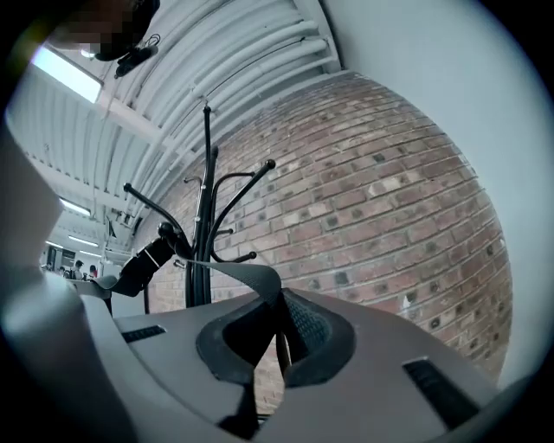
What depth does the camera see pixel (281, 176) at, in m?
0.558 meters
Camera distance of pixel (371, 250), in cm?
33.4 centimeters
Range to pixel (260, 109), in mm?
892 millimeters
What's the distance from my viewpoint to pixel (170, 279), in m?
0.783 meters
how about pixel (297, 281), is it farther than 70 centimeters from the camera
no
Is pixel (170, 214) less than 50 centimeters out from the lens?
no
